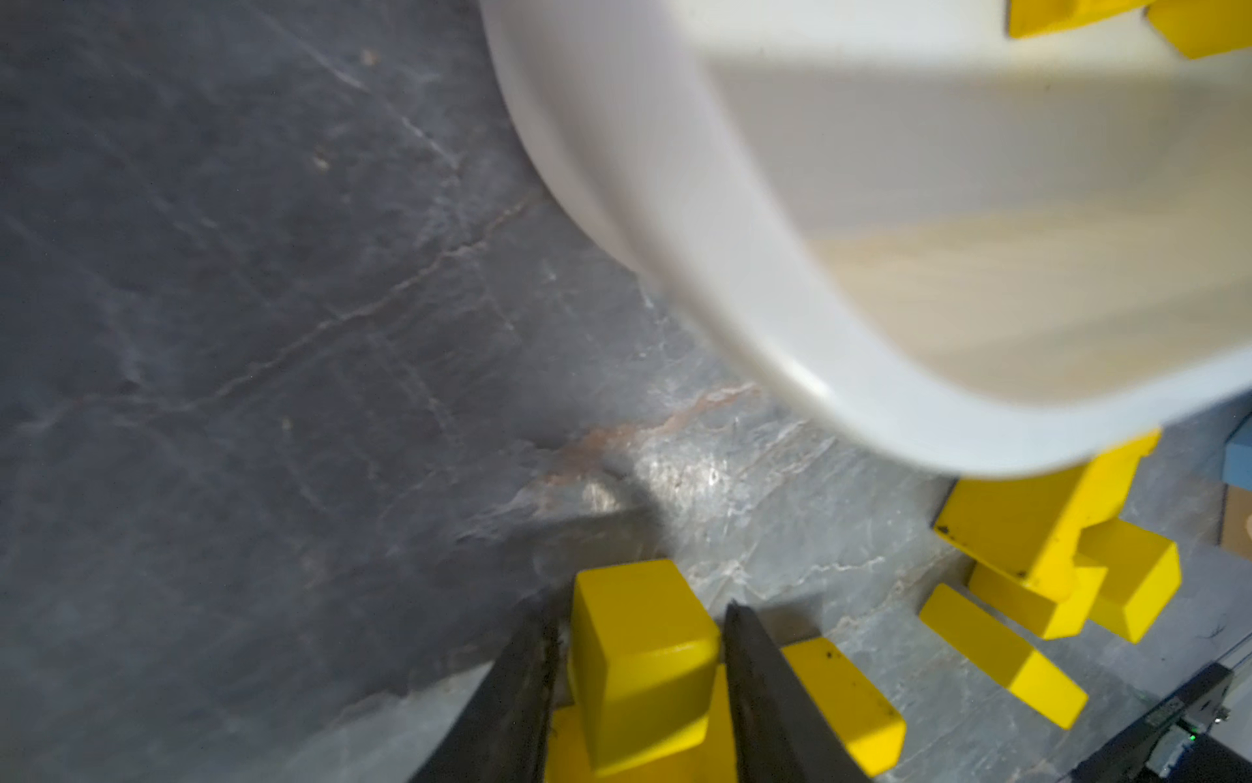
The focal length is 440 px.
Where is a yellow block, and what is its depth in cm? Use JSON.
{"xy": [998, 650], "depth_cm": 13.7}
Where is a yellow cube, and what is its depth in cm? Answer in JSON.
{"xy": [645, 640], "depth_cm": 8.1}
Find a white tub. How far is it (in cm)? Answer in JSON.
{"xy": [988, 161], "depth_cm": 11.4}
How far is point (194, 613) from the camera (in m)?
0.075
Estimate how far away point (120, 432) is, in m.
0.066
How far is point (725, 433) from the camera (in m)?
0.108
